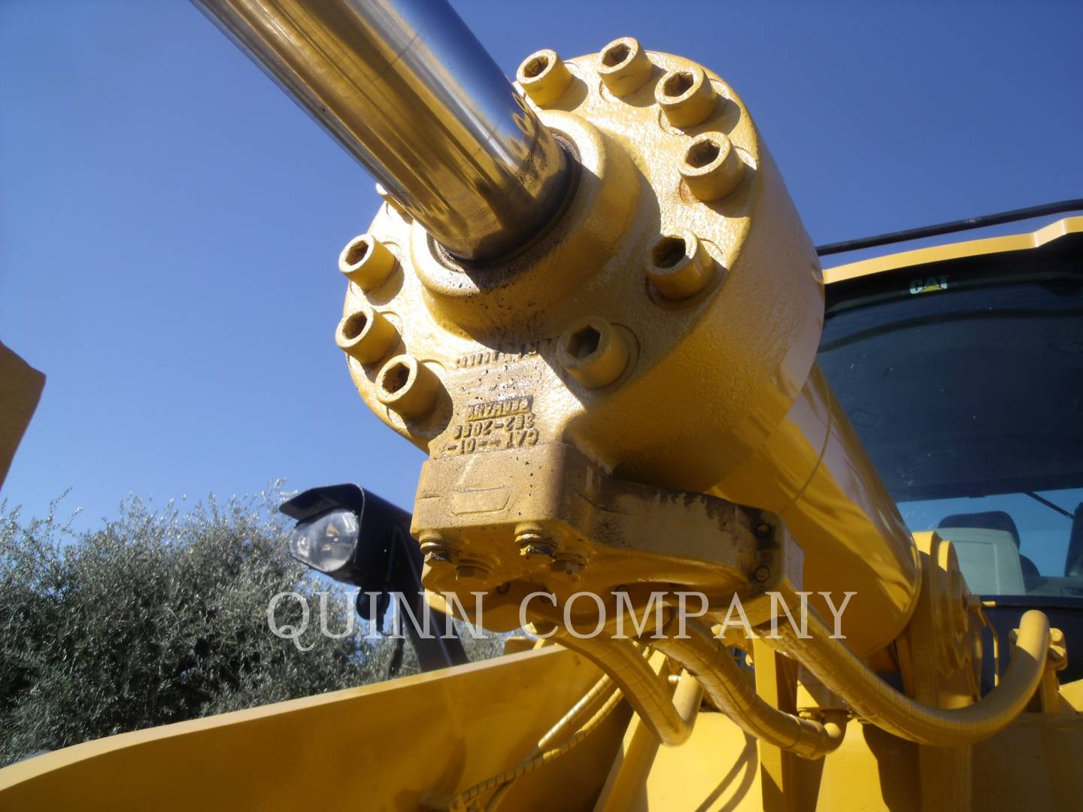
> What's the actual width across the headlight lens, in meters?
0.16 m
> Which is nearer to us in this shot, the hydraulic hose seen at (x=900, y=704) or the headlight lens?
The hydraulic hose
